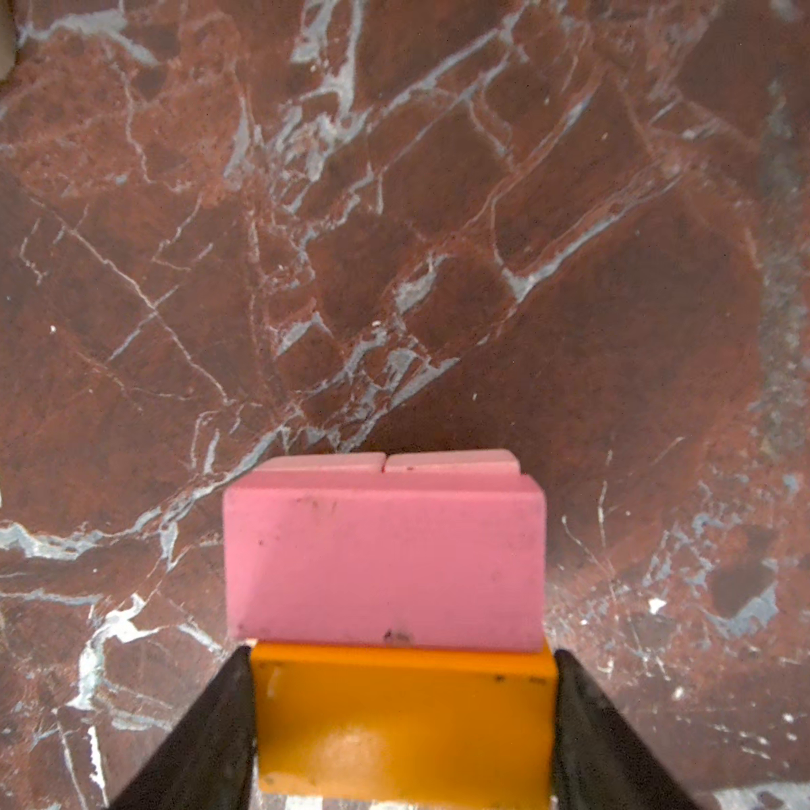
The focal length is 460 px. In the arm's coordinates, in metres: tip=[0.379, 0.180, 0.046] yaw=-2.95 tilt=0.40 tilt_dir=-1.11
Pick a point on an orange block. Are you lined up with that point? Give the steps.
Orange block: at (403, 723)
Spot straight below the gripper: (391, 669)
Offset right in the image ≈ 0.003 m
Offset up in the image ≈ -0.004 m
Image right, in the arm's axes = (cos(yaw), sin(yaw)) = (cos(-2.95), sin(-2.95)) = (-0.982, -0.190)
Image up, in the arm's axes = (-sin(yaw), cos(yaw)) = (0.190, -0.982)
Move = offset right × image right + offset up × image up = 0.003 × (-0.982, -0.190) + (-0.004) × (0.190, -0.982) = (-0.004, 0.003) m
Goal = tip + move = (0.379, 0.180) + (-0.004, 0.003) = (0.375, 0.183) m
Distance to move = √((-0.004)² + 0.003²) = 0.005 m
Lined up (within 0.02 m)? 0.005 < 0.02, so yes
